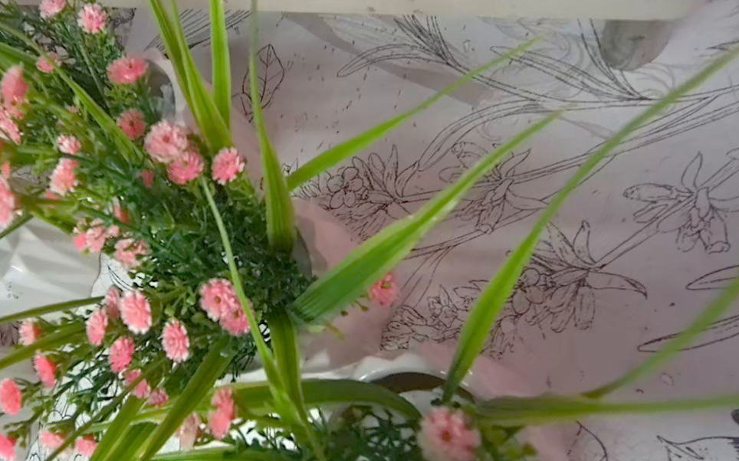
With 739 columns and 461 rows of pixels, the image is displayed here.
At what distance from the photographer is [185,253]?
0.143m

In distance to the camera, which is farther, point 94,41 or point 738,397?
point 738,397

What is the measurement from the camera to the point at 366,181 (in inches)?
11.70

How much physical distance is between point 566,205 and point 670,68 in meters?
0.068

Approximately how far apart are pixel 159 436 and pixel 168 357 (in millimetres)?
21

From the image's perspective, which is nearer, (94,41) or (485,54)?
(94,41)

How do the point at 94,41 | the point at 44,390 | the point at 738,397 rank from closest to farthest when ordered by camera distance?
the point at 44,390 < the point at 94,41 < the point at 738,397

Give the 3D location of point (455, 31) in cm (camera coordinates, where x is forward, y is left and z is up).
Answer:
(30.2, -4.1, 9.8)

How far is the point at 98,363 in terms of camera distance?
0.141 m

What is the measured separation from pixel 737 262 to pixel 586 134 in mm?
75

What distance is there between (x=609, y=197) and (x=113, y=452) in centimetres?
22.9

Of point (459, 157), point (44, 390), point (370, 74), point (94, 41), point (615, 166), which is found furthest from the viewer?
point (370, 74)

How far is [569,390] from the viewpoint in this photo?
0.248 m

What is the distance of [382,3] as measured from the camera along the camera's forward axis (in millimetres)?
251

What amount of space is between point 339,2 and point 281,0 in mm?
32

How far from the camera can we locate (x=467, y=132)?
288 mm

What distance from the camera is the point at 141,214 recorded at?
0.137 m

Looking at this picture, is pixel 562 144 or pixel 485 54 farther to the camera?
pixel 485 54

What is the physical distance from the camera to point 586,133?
27.2cm

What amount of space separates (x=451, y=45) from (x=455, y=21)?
0.041ft

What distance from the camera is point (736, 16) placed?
10.53 inches

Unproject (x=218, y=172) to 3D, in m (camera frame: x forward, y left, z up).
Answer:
(0.143, 0.044, 0.016)

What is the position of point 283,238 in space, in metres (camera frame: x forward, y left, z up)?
(0.170, 0.029, -0.002)
